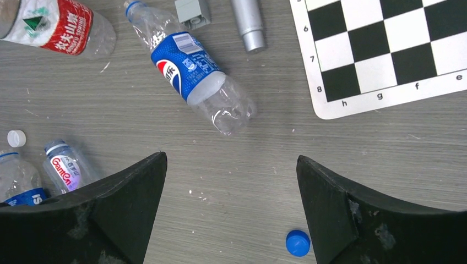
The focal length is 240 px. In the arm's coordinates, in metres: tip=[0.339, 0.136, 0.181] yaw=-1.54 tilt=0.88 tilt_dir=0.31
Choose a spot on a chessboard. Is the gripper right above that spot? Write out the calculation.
Chessboard: at (383, 47)
Where the gripper would land: (273, 140)
Gap right in the image ≈ 0.122 m
Gap up in the image ≈ 0.108 m
Image right, in the arm's axes = (cos(yaw), sin(yaw)) = (cos(-1.54), sin(-1.54)) = (0.031, -1.000)
Image up, in the arm's axes = (-sin(yaw), cos(yaw)) = (1.000, 0.031)
Move = gap right × image right + gap up × image up = 0.122 × (0.031, -1.000) + 0.108 × (1.000, 0.031) = (0.112, -0.119) m
Target = tip + move = (0.339, 0.136) + (0.112, -0.119) = (0.451, 0.017) m
Distance to move = √(0.112² + (-0.119)²) = 0.163 m
Lined up (within 0.02 m)? 0.163 ≥ 0.02, so no
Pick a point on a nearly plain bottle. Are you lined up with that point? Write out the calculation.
Nearly plain bottle: at (218, 99)
Where the gripper would land: (273, 140)
Gap right in the image ≈ -0.053 m
Gap up in the image ≈ 0.049 m
Image right, in the arm's axes = (cos(yaw), sin(yaw)) = (cos(-1.54), sin(-1.54)) = (0.031, -1.000)
Image up, in the arm's axes = (-sin(yaw), cos(yaw)) = (1.000, 0.031)
Move = gap right × image right + gap up × image up = -0.053 × (0.031, -1.000) + 0.049 × (1.000, 0.031) = (0.047, 0.055) m
Target = tip + move = (0.339, 0.136) + (0.047, 0.055) = (0.386, 0.191) m
Distance to move = √(0.047² + 0.055²) = 0.072 m
Lined up (within 0.02 m)? 0.072 ≥ 0.02, so no
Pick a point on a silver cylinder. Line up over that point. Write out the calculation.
Silver cylinder: at (248, 13)
Where the gripper would land: (273, 140)
Gap right in the image ≈ -0.025 m
Gap up in the image ≈ 0.151 m
Image right, in the arm's axes = (cos(yaw), sin(yaw)) = (cos(-1.54), sin(-1.54)) = (0.031, -1.000)
Image up, in the arm's axes = (-sin(yaw), cos(yaw)) = (1.000, 0.031)
Move = gap right × image right + gap up × image up = -0.025 × (0.031, -1.000) + 0.151 × (1.000, 0.031) = (0.150, 0.030) m
Target = tip + move = (0.339, 0.136) + (0.150, 0.030) = (0.489, 0.166) m
Distance to move = √(0.150² + 0.030²) = 0.153 m
Lined up already (within 0.02 m)? 0.153 ≥ 0.02, so no
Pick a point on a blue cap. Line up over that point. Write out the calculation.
Blue cap: at (297, 240)
Where the gripper would land: (273, 140)
Gap right in the image ≈ 0.033 m
Gap up in the image ≈ -0.125 m
Image right, in the arm's axes = (cos(yaw), sin(yaw)) = (cos(-1.54), sin(-1.54)) = (0.031, -1.000)
Image up, in the arm's axes = (-sin(yaw), cos(yaw)) = (1.000, 0.031)
Move = gap right × image right + gap up × image up = 0.033 × (0.031, -1.000) + (-0.125) × (1.000, 0.031) = (-0.124, -0.037) m
Target = tip + move = (0.339, 0.136) + (-0.124, -0.037) = (0.215, 0.099) m
Distance to move = √((-0.124)² + (-0.037)²) = 0.129 m
Lined up already (within 0.02 m)? 0.129 ≥ 0.02, so no
